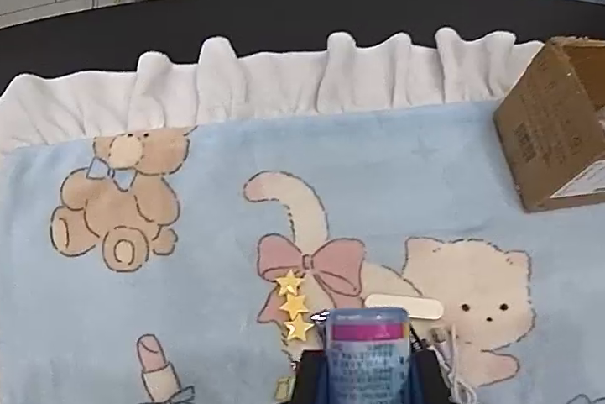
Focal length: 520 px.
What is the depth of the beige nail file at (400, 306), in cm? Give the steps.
True size ≈ 5.9 cm
Opposite edges: (364, 303), (443, 310)
Size in the image = √((443 - 364)² + (310 - 303)²) = 79 px
Distance = focal length × true size / size in the image = 520 × 5.9 / 79 = 38.8 cm
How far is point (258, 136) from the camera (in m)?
0.396
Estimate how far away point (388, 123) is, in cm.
42.6
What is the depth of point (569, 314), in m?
0.400
